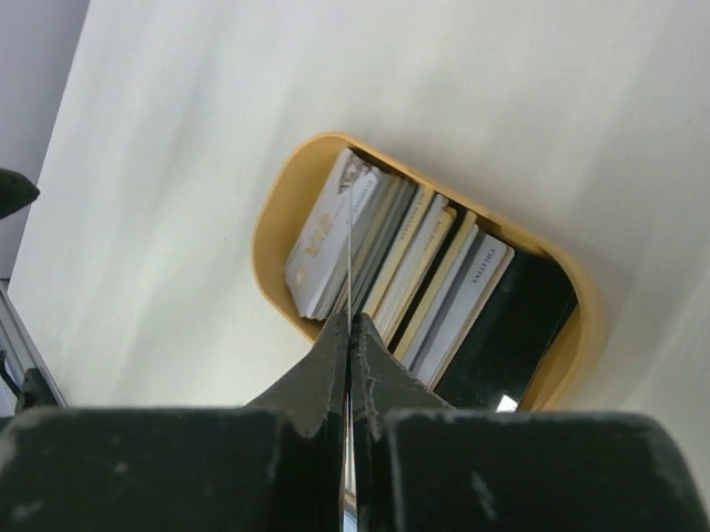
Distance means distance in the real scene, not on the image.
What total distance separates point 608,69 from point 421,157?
9.9 cm

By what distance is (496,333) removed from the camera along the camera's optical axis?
0.718 feet

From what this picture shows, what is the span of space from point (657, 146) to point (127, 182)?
467 mm

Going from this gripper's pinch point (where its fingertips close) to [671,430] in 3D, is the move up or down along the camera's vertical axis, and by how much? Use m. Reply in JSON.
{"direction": "down", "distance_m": 0.046}

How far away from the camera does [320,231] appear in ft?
0.883

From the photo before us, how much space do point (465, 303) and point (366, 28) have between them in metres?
0.195

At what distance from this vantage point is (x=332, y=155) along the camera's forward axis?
27.8cm

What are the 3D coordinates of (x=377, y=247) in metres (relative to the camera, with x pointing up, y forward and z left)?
(0.009, 0.243, -0.011)

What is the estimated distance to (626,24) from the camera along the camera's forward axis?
0.211m

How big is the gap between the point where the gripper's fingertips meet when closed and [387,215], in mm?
103

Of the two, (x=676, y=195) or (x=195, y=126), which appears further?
(x=195, y=126)

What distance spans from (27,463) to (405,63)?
0.957ft

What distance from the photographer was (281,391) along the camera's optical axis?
0.279ft

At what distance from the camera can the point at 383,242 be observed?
24.2 cm

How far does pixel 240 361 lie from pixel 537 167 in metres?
0.239

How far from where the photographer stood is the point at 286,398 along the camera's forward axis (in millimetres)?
81

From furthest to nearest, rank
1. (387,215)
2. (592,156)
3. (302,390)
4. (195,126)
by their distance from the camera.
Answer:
(195,126), (387,215), (592,156), (302,390)

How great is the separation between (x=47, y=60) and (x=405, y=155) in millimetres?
601

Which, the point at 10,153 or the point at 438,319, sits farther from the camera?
the point at 10,153

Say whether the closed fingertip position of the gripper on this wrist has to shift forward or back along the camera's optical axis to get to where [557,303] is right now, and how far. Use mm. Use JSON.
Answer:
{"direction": "forward", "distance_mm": 55}

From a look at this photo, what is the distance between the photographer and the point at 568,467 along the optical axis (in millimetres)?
31

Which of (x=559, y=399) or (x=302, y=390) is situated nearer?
(x=302, y=390)

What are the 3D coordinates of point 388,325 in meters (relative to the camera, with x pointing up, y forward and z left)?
(-0.030, 0.239, -0.017)

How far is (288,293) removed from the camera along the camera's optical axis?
0.922 feet

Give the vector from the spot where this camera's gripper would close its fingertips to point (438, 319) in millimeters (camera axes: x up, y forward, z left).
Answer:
(-9, 83, -42)

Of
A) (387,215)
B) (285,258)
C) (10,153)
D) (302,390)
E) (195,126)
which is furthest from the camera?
(10,153)

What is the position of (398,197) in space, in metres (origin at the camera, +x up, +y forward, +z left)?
(0.034, 0.242, -0.022)
